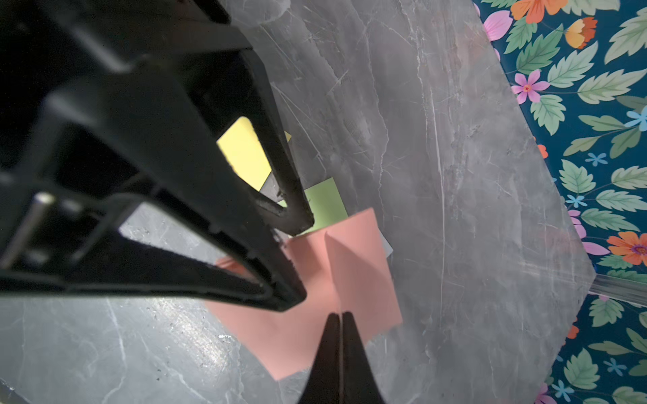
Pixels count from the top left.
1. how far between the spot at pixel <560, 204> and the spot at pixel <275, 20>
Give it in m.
about 0.62 m
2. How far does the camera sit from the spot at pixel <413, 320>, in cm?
about 32 cm
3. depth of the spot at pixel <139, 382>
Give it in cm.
about 21 cm
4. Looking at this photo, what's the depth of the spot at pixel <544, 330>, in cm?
about 44 cm
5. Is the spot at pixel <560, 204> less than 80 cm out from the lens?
yep
